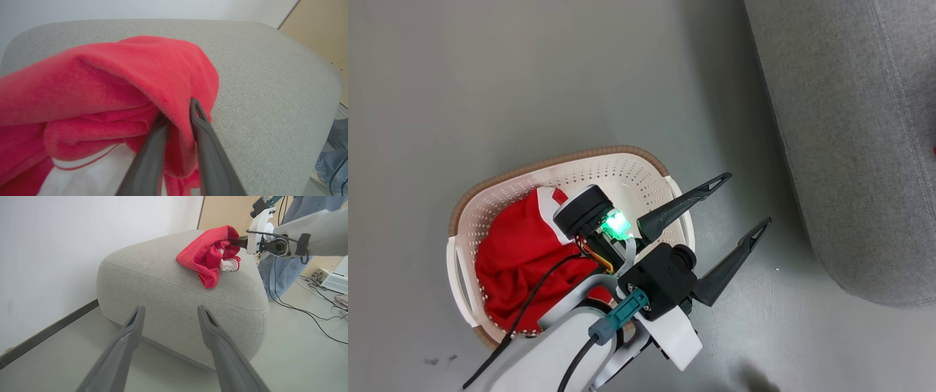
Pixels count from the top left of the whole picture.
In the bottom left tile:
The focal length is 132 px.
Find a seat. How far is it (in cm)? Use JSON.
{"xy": [176, 285], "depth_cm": 35.9}
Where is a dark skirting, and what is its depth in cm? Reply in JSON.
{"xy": [49, 332], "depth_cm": 54.4}
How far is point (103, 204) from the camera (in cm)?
56.9
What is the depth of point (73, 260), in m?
0.543
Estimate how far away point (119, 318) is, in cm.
47.1
